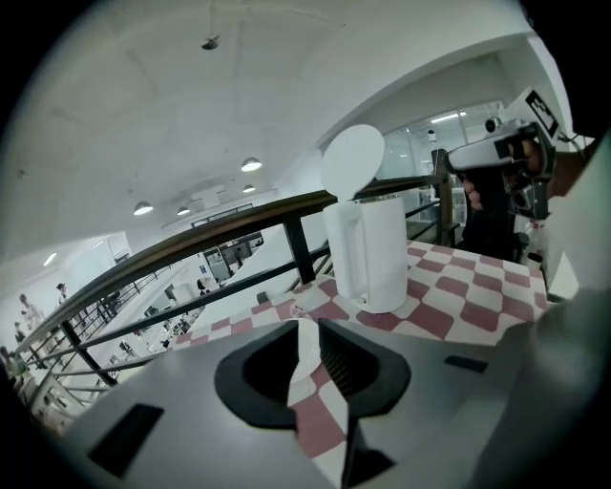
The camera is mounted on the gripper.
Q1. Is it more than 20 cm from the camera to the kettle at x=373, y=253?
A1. yes

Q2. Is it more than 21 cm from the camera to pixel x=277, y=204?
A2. yes

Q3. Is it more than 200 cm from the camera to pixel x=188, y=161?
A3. yes

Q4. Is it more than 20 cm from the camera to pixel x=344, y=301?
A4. yes

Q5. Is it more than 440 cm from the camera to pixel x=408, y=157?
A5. no

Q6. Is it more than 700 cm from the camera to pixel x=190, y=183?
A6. no

